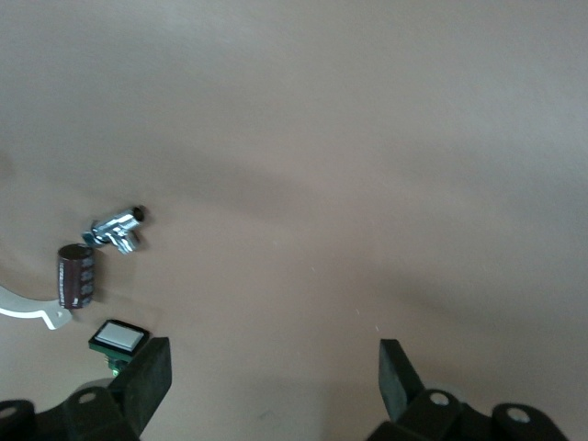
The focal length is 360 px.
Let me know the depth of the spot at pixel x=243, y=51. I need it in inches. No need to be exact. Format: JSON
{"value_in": 10}
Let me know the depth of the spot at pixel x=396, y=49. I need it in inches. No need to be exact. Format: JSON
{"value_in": 10}
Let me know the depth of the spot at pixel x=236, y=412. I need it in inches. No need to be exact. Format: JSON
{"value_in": 16}
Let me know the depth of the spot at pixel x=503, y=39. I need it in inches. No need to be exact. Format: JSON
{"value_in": 9}
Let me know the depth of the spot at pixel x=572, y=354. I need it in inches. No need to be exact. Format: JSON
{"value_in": 12}
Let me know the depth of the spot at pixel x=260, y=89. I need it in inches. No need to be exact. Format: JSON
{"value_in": 11}
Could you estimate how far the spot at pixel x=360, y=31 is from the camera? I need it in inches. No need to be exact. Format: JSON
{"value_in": 10}
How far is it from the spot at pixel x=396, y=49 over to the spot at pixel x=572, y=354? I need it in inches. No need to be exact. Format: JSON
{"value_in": 12}
